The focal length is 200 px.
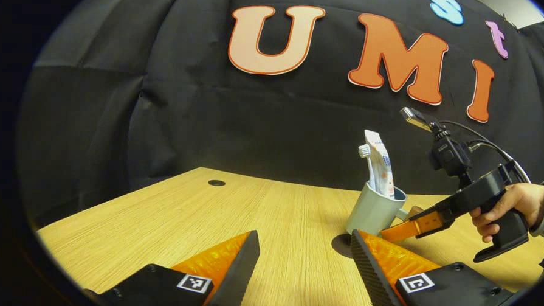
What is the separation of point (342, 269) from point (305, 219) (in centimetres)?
19.8

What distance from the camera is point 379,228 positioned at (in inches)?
11.03

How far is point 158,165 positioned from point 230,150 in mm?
293

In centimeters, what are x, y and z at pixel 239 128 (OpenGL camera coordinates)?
(-11.6, 9.7, -66.6)

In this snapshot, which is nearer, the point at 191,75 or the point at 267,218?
the point at 267,218

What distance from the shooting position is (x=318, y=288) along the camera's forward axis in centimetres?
21.4

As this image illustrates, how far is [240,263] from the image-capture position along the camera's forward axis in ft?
0.34

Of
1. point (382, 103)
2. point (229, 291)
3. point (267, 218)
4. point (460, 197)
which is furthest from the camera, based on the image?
point (382, 103)

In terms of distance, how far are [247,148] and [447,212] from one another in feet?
2.02

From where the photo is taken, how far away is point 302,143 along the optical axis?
2.133ft

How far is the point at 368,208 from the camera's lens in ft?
0.94

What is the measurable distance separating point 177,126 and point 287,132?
1.314 feet

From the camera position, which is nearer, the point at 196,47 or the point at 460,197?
the point at 460,197

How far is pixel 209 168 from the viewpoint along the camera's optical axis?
73.7cm

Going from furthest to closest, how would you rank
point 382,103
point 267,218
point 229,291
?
point 382,103
point 267,218
point 229,291

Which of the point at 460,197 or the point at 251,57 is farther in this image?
the point at 251,57

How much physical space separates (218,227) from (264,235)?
96 millimetres

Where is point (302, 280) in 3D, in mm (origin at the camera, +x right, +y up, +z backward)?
(36, -218, -231)

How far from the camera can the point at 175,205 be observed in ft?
1.38

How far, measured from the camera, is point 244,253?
0.376ft

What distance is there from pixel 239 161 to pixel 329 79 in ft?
1.46

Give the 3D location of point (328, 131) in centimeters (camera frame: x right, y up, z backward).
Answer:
(18.7, 8.1, -62.4)

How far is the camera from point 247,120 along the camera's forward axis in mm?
653
